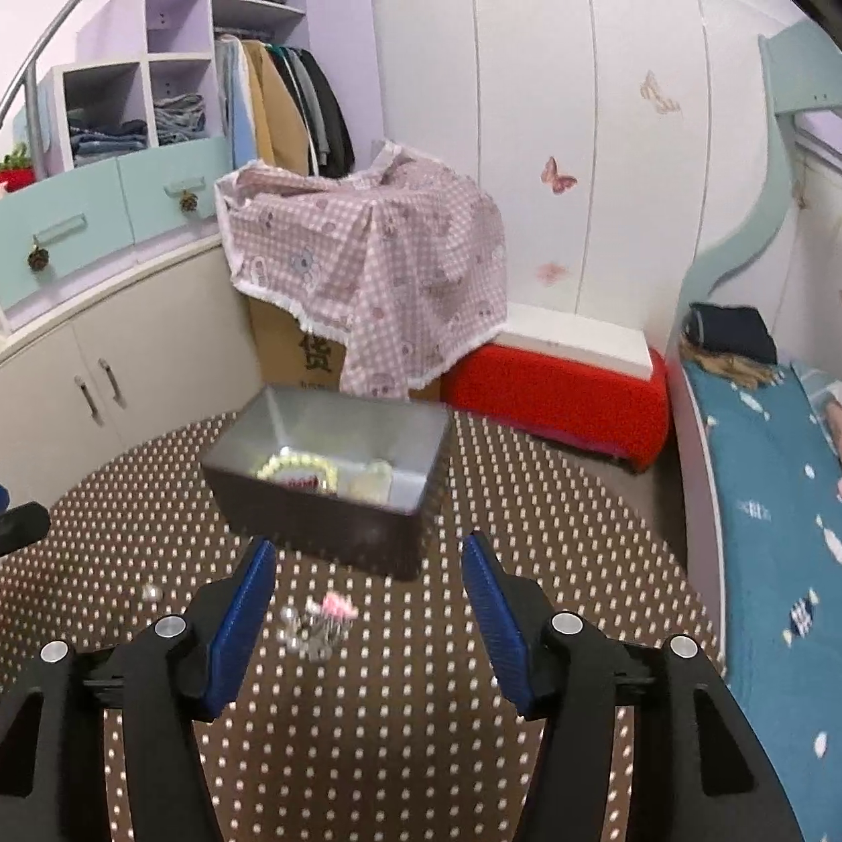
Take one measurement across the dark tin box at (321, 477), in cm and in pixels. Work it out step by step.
True size ≈ 11.2 cm
Endpoints: (304, 550), (342, 394)
Size in the image = √((342 - 304)² + (550 - 394)²) = 161 px
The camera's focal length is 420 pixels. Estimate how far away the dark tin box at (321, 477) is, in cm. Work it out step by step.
Distance = focal length · true size / size in the image = 420 · 11.2 / 161 = 29.2 cm
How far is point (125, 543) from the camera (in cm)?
28.3
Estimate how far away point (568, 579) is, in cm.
23.6
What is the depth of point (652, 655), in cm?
6.3
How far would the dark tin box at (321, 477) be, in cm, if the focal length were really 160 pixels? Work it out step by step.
Distance = focal length · true size / size in the image = 160 · 11.2 / 161 = 11.1 cm
